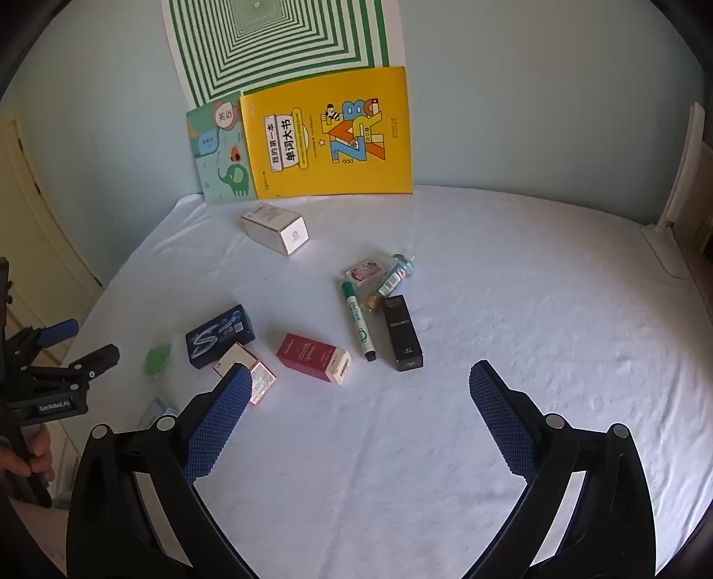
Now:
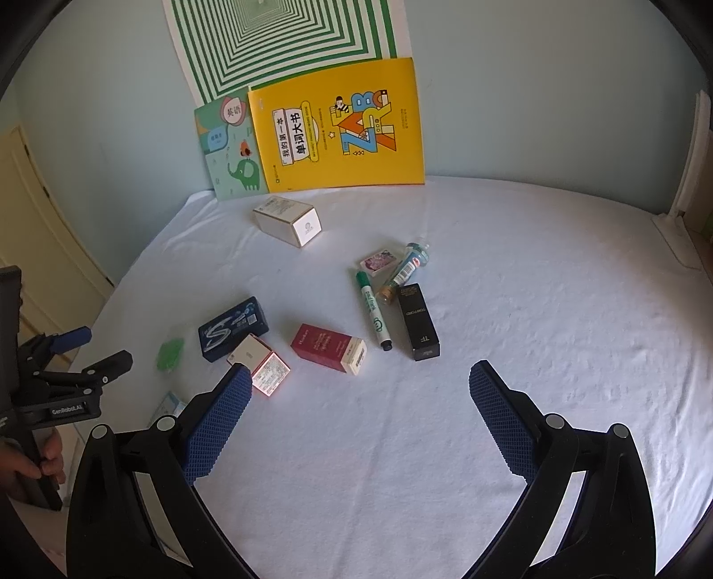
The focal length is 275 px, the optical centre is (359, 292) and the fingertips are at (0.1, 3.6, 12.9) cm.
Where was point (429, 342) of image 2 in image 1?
[412, 353]
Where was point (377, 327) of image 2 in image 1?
[361, 338]
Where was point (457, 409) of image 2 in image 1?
[440, 419]
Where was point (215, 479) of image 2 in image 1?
[205, 483]
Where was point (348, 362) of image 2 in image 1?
[332, 372]
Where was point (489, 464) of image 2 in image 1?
[472, 472]
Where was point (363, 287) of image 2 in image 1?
[349, 297]
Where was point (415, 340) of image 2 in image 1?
[398, 351]
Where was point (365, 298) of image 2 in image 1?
[350, 308]
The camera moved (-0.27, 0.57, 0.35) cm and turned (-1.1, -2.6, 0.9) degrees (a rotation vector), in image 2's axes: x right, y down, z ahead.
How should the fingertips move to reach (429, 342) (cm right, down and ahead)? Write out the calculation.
Same point in image 1: (412, 353)
Lens distortion: small
Without the rotation = (412, 353) rotated by (1.1, 2.6, -0.9) degrees = (426, 347)
Disparity in y = 347 - 342 = 5 px, too small to triangulate
Depth by eye ≈ 24.0 cm
Right of the camera ≈ 6.3 cm
Down from the camera ≈ 4.5 cm
Offset = (right, down, depth) - fingertips = (6.3, 4.5, 24.0) - (0.1, 3.6, 12.9) = (6.2, 0.9, 11.1) cm
Between the fingers? no
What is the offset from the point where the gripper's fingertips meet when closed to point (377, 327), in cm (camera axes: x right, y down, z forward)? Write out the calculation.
Same point in image 1: (361, 338)
Lens distortion: small
Without the rotation = (361, 338) rotated by (1.1, 2.6, -0.9) degrees = (374, 333)
Disparity in y = 333 - 327 = 6 px, too small to triangulate
Depth by eye ≈ 27.8 cm
Right of the camera = (x - centre x) · depth / focal length = (377 - 359) · 27.8 / 275 = 1.8 cm
Down from the camera = (y - centre y) · depth / focal length = (327 - 292) · 27.8 / 275 = 3.5 cm
Offset = (right, down, depth) - fingertips = (1.8, 3.5, 27.8) - (0.1, 3.6, 12.9) = (1.7, -0.1, 14.9) cm
Between the fingers? no
